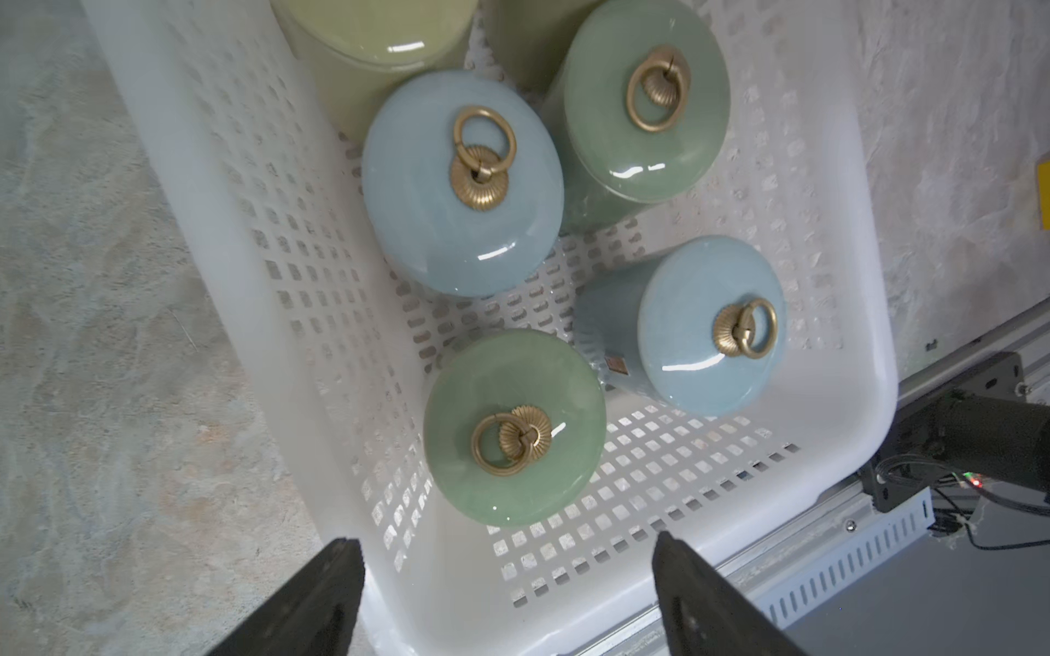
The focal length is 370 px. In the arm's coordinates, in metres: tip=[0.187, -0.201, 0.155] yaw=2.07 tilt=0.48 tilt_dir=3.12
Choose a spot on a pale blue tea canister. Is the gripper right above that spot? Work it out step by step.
Pale blue tea canister: pixel (680, 320)
Going straight down, the gripper lands at: (481, 471)
Error right in the image ≈ 0.094 m
Error up in the image ≈ 0.055 m
Image right, in the arm's axes = (cos(yaw), sin(yaw)) = (cos(2.07), sin(2.07)) = (-0.479, 0.878)
Image up, in the arm's axes = (-sin(yaw), cos(yaw)) = (-0.878, -0.479)
Move = error right × image right + error up × image up = 0.094 × (-0.479, 0.878) + 0.055 × (-0.878, -0.479) = (-0.093, 0.056) m
New position = tip + move = (0.187, -0.201) + (-0.093, 0.056) = (0.094, -0.145) m
Length of the move = √((-0.093)² + 0.056²) = 0.109 m
Lined up (within 0.02 m)? 0.109 ≥ 0.02, so no
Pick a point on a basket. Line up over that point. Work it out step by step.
Basket: pixel (337, 338)
Going straight down, the gripper lands at: (481, 471)
Error right in the image ≈ -0.056 m
Error up in the image ≈ 0.048 m
Image right, in the arm's axes = (cos(yaw), sin(yaw)) = (cos(2.07), sin(2.07)) = (-0.479, 0.878)
Image up, in the arm's axes = (-sin(yaw), cos(yaw)) = (-0.878, -0.479)
Move = error right × image right + error up × image up = -0.056 × (-0.479, 0.878) + 0.048 × (-0.878, -0.479) = (-0.015, -0.072) m
New position = tip + move = (0.187, -0.201) + (-0.015, -0.072) = (0.172, -0.273) m
Length of the move = √((-0.015)² + (-0.072)²) = 0.074 m
Lined up to begin with (within 0.02 m)? 0.074 ≥ 0.02, so no
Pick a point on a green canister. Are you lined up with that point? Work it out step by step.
Green canister: pixel (515, 404)
Going straight down, the gripper lands at: (481, 471)
Error right in the image ≈ 0.014 m
Error up in the image ≈ 0.023 m
Image right, in the arm's axes = (cos(yaw), sin(yaw)) = (cos(2.07), sin(2.07)) = (-0.479, 0.878)
Image up, in the arm's axes = (-sin(yaw), cos(yaw)) = (-0.878, -0.479)
Move = error right × image right + error up × image up = 0.014 × (-0.479, 0.878) + 0.023 × (-0.878, -0.479) = (-0.027, 0.001) m
New position = tip + move = (0.187, -0.201) + (-0.027, 0.001) = (0.160, -0.200) m
Length of the move = √((-0.027)² + 0.001²) = 0.027 m
Lined up (within 0.02 m)? 0.027 ≥ 0.02, so no
